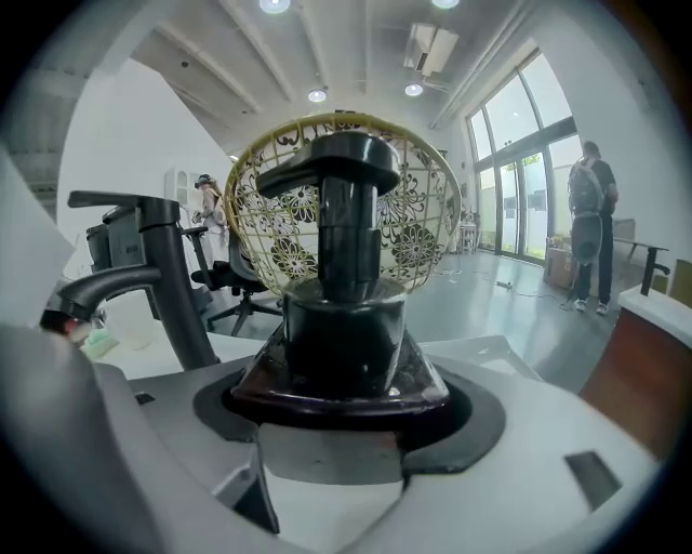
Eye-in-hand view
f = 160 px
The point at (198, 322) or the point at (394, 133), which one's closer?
The point at (198, 322).
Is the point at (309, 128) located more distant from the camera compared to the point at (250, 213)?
No.
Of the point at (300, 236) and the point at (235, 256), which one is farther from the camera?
The point at (235, 256).
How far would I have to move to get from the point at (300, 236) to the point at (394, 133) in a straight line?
About 7.6 in.
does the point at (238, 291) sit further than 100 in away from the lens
No.
